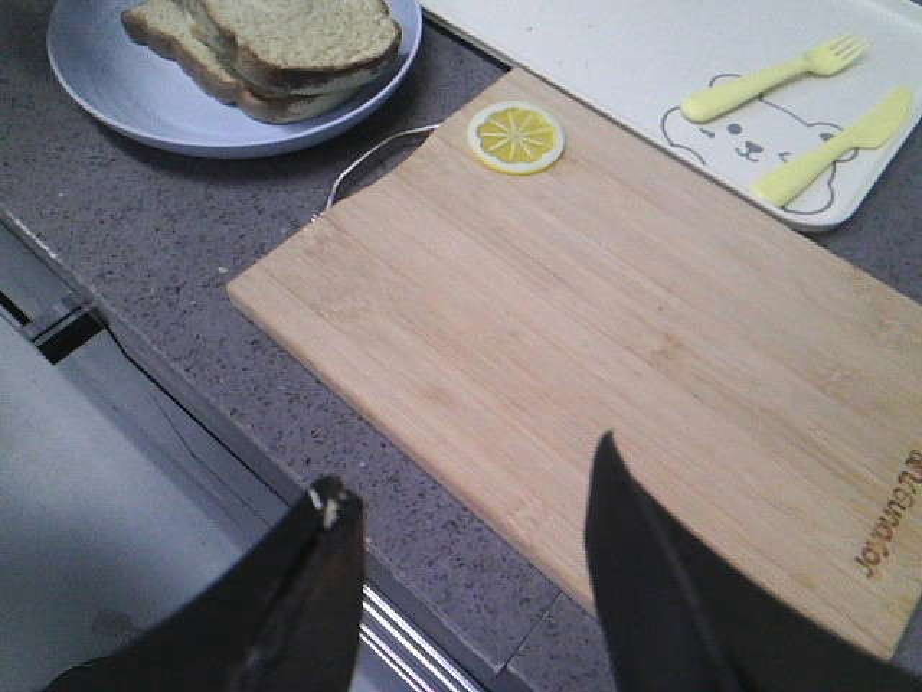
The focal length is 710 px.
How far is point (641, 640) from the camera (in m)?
0.084
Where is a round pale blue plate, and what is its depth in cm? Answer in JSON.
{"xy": [139, 92], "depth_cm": 44.4}
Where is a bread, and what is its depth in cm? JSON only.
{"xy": [293, 46], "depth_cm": 40.1}
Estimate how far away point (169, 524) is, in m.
1.109
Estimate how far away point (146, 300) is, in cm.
36.8
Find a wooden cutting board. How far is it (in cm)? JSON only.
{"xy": [504, 317], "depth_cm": 35.7}
